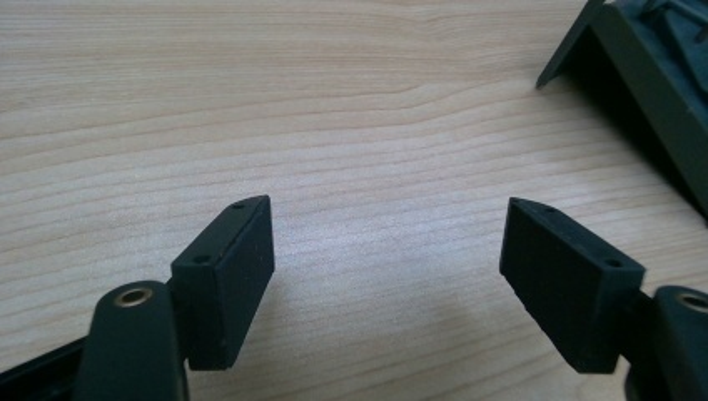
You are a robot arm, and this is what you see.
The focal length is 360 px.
Prompt: Tell me if the point at <363, 303> is beyond 16 cm from the camera. (Y/N)
Response: N.

Prompt: Need depth of the point at <49, 20> from the camera.
Response: Close to 16.2 cm.

Prompt: What's the range from the camera to the basket at <642, 76>?
Response: The depth is 13.8 cm.

Prompt: The point at <74, 313> — depth?
Response: About 10.5 cm.

Prompt: Please report the distance between the lens and the point at <585, 27>.
Response: The point at <585, 27> sits about 14.8 cm away.

Prompt: Okay, the point at <466, 311> versus the point at <231, 231>: which one's closer to the camera?
Response: The point at <231, 231> is nearer.

Prompt: camera to the point at <321, 179> distance pls
Response: 13.6 cm or so.

